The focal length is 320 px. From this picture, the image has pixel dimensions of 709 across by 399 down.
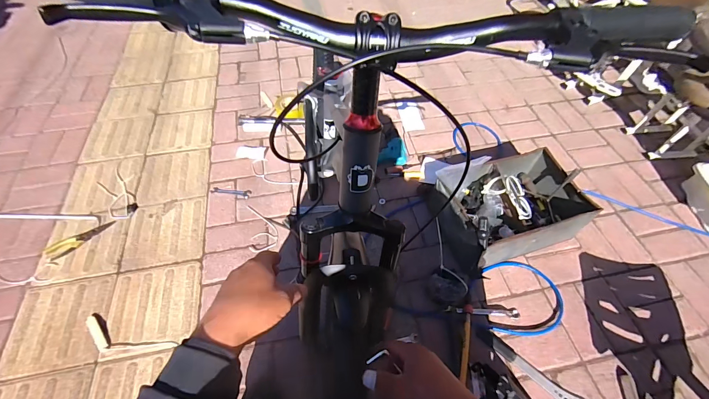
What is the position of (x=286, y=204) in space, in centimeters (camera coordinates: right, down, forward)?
(-23.4, 1.7, 111.6)

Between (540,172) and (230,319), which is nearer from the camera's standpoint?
(230,319)

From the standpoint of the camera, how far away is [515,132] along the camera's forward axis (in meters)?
1.33

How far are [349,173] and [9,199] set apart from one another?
1.35 m

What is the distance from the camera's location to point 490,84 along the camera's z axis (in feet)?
4.91

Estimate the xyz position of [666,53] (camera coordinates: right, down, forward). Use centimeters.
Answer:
(25.3, -11.8, 26.1)

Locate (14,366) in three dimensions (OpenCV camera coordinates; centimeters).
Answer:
(-86.8, 42.6, 82.2)

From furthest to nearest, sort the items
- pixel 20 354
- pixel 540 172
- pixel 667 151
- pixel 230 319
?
pixel 667 151 > pixel 540 172 > pixel 20 354 > pixel 230 319

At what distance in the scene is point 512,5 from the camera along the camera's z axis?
1.93m

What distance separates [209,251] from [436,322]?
0.72m

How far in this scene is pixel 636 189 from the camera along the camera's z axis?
116.0 cm

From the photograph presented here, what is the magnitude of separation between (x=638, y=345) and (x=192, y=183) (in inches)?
57.19

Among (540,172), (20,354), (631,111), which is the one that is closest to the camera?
(20,354)

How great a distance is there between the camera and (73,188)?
3.668 feet

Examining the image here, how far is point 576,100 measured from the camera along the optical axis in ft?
4.73

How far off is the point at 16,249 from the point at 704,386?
196.3 centimetres

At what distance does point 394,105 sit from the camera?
1.41 meters

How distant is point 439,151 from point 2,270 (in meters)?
1.48

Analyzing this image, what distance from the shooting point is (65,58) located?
5.002ft

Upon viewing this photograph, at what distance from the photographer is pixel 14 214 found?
1.06m

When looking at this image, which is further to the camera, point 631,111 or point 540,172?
point 631,111

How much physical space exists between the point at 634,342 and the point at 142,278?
1399mm

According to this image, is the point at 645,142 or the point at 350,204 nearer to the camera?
the point at 350,204
